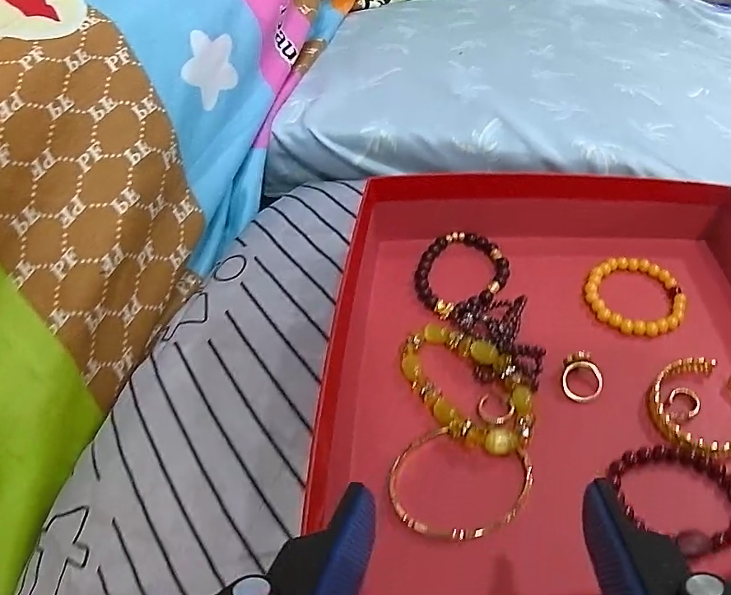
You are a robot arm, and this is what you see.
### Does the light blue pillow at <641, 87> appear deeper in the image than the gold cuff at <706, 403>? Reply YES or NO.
YES

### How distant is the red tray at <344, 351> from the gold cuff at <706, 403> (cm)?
18.1

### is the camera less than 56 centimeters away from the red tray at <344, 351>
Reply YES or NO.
YES

